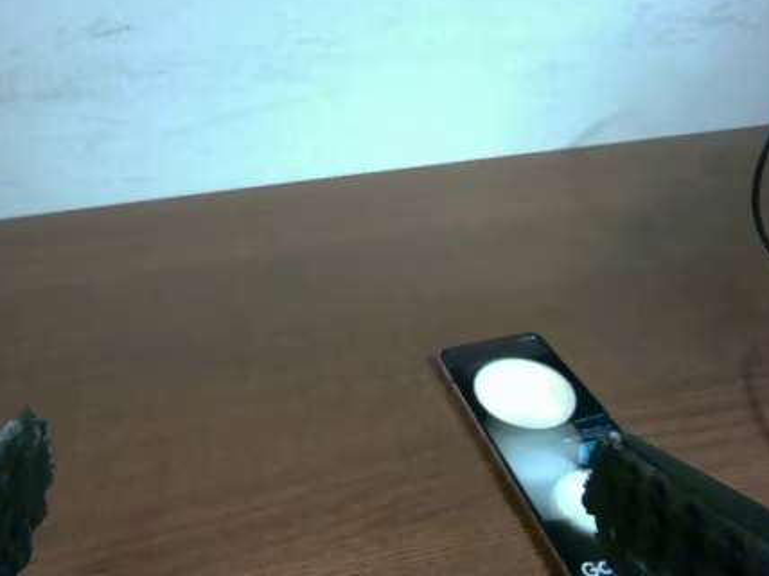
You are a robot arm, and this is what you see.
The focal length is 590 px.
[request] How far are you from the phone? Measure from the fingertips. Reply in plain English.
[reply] Around 25.5 cm, I'd say.
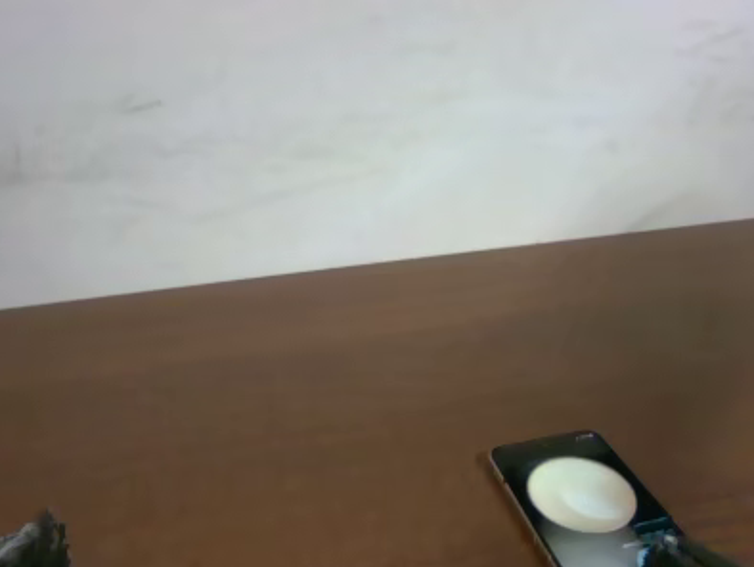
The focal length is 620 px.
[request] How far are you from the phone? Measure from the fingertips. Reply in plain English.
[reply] Around 26.0 cm, I'd say.
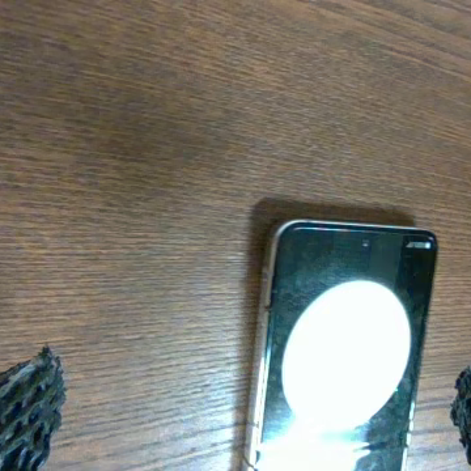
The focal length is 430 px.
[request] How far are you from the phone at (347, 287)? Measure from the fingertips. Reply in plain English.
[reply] Around 6.2 cm, I'd say.
